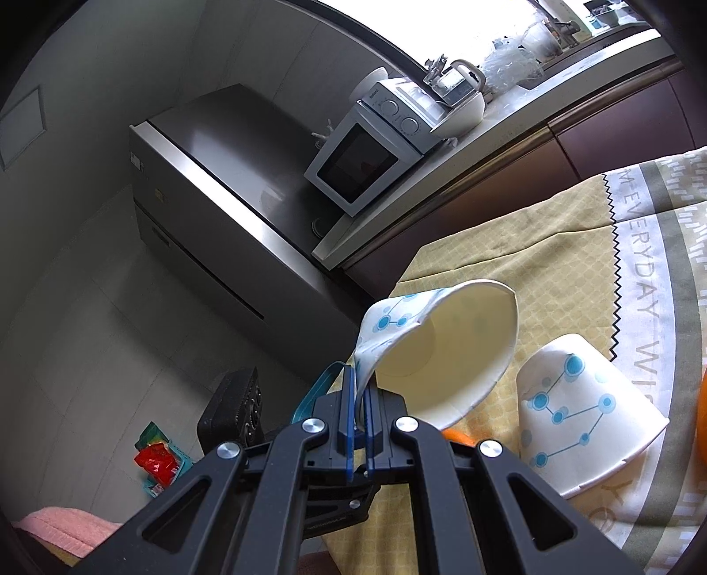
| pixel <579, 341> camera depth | 10.6 cm |
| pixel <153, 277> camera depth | 133.6 cm |
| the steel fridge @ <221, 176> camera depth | 77.5 cm |
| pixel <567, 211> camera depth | 21.1 cm |
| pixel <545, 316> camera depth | 18.4 cm |
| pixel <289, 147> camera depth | 98.6 cm |
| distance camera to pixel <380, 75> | 61.6 cm |
